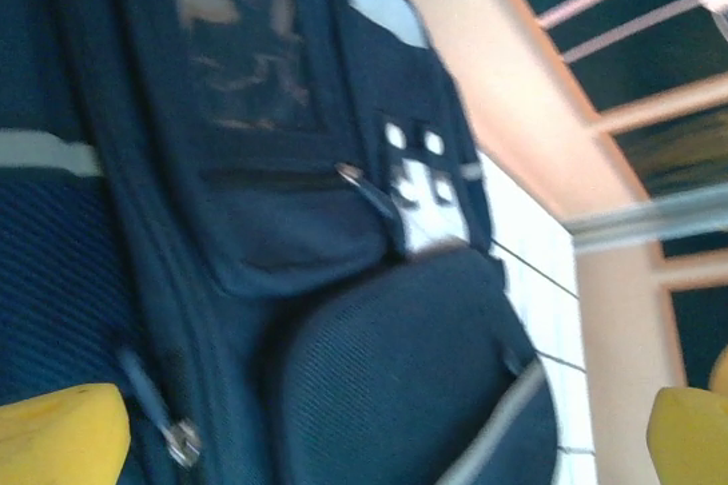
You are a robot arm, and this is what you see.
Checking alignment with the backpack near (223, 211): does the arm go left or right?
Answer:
left
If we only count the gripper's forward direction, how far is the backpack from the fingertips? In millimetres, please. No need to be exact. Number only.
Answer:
114
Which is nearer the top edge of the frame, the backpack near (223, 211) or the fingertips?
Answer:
the backpack near (223, 211)
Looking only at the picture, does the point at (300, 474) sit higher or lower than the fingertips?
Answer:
lower
